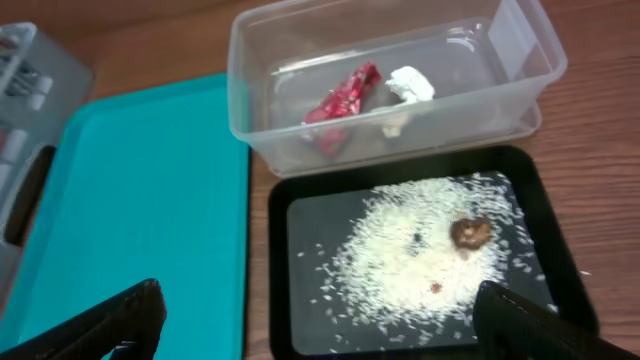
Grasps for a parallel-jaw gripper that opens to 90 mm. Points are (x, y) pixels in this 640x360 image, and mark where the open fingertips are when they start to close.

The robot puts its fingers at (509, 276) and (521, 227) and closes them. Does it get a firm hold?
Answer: No

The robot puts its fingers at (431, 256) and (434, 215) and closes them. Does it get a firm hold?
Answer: No

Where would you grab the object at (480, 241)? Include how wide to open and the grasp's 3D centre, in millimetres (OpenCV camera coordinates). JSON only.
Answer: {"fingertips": [[469, 214], [477, 260]], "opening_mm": 47, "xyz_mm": [157, 58, 324]}

